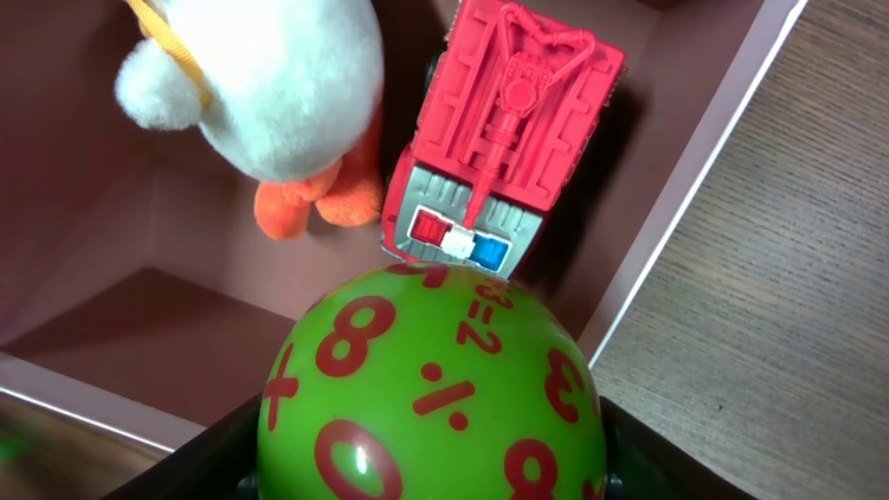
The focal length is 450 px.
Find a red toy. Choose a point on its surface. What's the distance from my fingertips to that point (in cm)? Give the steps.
Where the fingertips would meet: at (439, 413), depth ≈ 9.5 cm
Red toy: at (525, 70), depth ≈ 11.1 cm
Forward = object depth − fingertip depth = 11.1 − 9.5 = 1.6 cm
Right of the fingertips ≈ 2.1 cm
Down from the fingertips ≈ -7.9 cm
Straight-line distance = √(forward² + right² + down²) = √(1.6² + 2.1² + (-7.9)²) = 8.3 cm
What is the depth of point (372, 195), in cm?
18.1
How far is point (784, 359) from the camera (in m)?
0.21
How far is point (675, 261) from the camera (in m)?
0.20
